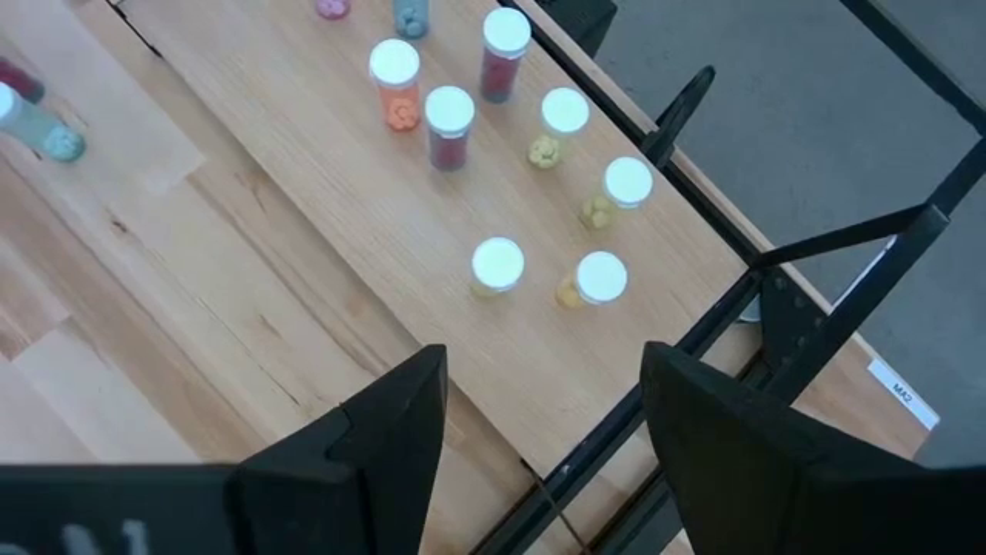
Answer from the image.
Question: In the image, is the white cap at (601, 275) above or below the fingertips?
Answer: Above.

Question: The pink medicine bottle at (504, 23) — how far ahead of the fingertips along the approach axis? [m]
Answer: Around 0.212 meters.

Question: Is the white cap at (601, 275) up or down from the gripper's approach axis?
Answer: Down.

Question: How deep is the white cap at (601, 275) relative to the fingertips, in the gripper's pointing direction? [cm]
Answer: Around 14.7 centimeters.

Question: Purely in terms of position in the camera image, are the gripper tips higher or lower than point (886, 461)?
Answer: Higher.

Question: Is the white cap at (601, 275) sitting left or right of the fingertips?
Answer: Right.

